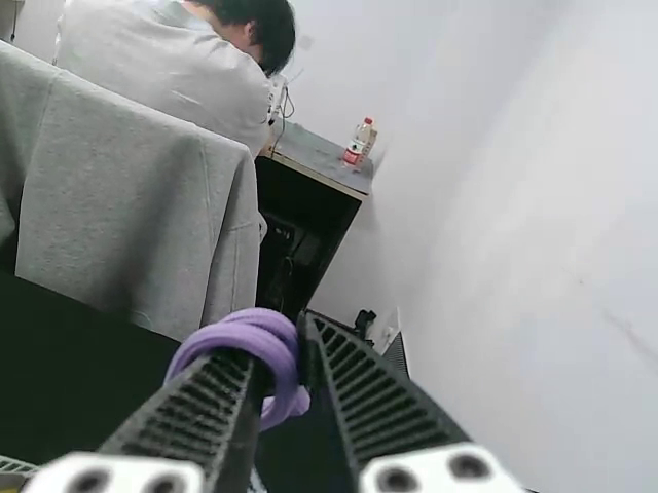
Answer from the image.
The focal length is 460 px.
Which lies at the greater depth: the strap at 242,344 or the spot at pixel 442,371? My answer is the spot at pixel 442,371.
